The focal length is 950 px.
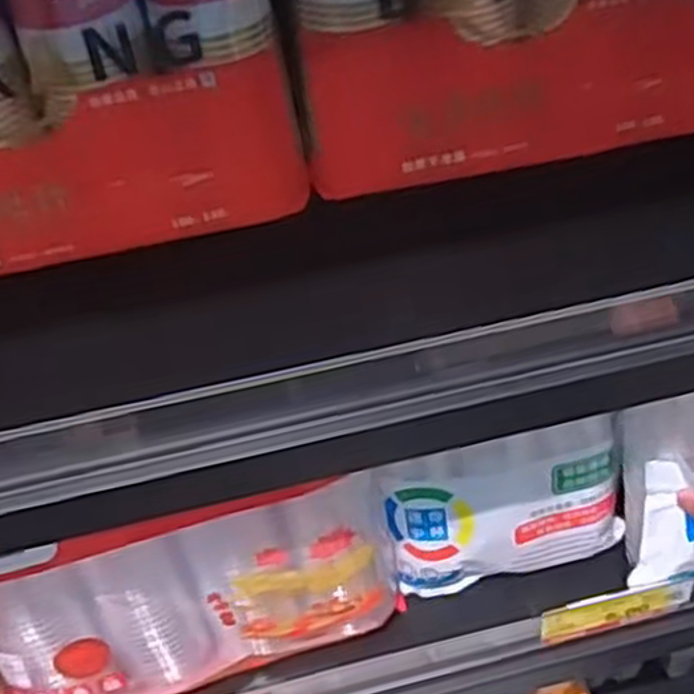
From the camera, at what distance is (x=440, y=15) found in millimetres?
541

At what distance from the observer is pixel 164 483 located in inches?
23.23

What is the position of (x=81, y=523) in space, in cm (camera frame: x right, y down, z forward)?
(-15.3, 10.2, 56.6)

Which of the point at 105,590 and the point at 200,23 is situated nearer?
the point at 200,23

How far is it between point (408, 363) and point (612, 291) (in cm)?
14.0

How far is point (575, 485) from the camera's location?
65.0 cm

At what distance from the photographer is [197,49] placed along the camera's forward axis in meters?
0.515

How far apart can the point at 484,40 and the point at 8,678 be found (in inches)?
19.46

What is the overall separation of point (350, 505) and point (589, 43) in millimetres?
328

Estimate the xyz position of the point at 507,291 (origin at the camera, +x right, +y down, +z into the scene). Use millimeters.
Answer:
(106, -37, 625)

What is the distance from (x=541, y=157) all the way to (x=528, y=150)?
0.036 feet

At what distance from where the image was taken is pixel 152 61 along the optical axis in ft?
1.783

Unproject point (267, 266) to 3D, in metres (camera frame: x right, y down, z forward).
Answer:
(-0.052, -0.054, 0.635)

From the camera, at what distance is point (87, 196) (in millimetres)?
567

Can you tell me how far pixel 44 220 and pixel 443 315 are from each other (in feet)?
0.841

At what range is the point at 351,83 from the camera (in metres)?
0.563

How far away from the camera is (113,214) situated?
576 mm

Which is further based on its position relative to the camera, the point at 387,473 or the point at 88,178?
the point at 387,473

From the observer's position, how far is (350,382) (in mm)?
630

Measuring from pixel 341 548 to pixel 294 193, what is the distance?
229mm

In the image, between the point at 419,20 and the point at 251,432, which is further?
the point at 251,432
